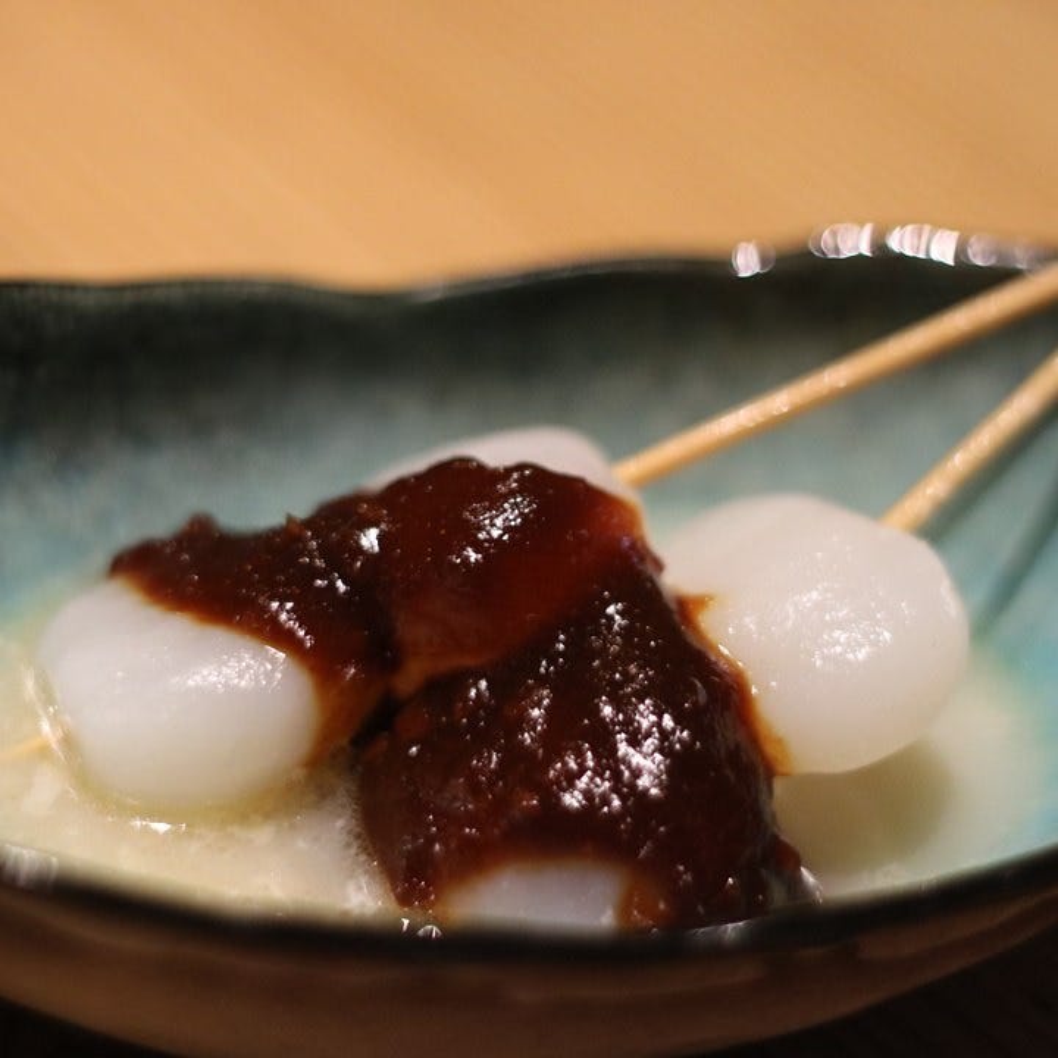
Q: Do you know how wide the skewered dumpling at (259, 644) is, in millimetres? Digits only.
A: 27
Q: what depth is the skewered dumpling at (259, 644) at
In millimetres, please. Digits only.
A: 200
